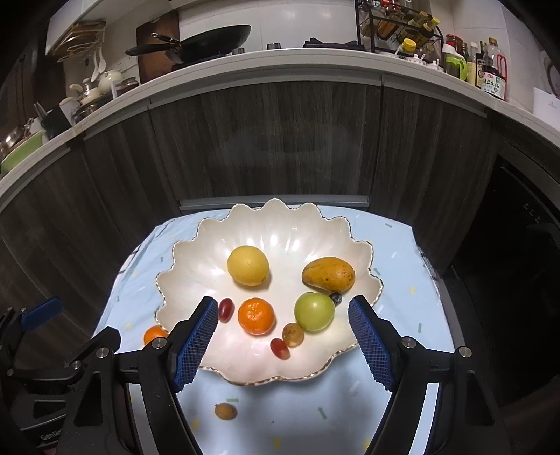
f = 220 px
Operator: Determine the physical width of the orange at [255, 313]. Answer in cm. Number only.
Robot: 4.5
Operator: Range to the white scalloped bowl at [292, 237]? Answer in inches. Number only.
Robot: 13.9
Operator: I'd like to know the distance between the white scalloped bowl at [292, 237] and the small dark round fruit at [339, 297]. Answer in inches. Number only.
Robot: 5.1
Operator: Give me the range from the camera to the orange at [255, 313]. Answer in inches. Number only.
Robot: 9.5
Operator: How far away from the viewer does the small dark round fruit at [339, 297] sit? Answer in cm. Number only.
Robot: 26.8
